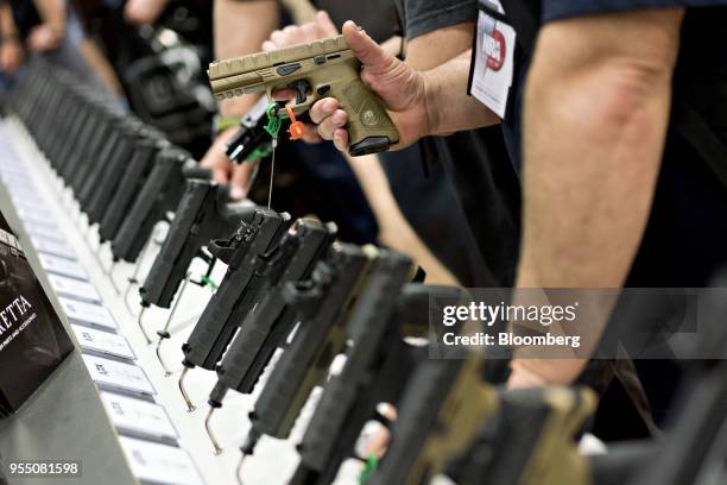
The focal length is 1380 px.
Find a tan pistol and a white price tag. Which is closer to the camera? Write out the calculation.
Tan pistol: pixel (313, 86), depth ~ 141.2 cm
White price tag: pixel (138, 416), depth ~ 123.9 cm
Comparison: 123.9 < 141.2
Closer to the camera: white price tag
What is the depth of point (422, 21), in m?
1.489
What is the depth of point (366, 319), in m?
1.045
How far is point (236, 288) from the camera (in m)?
1.268
